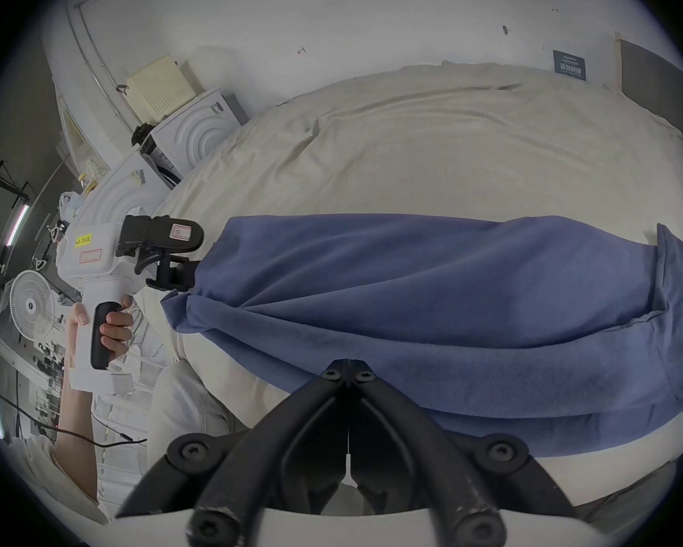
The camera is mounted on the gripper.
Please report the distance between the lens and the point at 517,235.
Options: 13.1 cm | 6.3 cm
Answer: 13.1 cm
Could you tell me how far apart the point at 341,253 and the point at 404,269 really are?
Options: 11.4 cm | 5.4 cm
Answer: 5.4 cm
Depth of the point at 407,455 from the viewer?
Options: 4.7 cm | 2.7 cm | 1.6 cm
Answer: 4.7 cm
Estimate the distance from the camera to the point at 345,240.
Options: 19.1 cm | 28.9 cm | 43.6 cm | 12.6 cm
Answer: 19.1 cm
